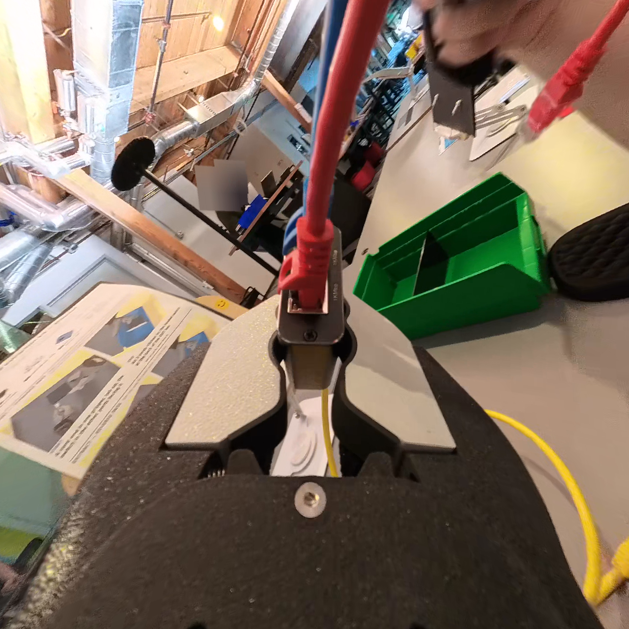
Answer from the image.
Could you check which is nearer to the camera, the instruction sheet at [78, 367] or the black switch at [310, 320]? The black switch
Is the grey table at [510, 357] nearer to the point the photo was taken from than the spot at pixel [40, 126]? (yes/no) Yes
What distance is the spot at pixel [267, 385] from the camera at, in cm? About 7.7 cm
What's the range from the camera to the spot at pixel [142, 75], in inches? About 138.8 in
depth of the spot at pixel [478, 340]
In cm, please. About 37.8 cm
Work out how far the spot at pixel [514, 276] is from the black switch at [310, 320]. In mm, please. About 315 mm
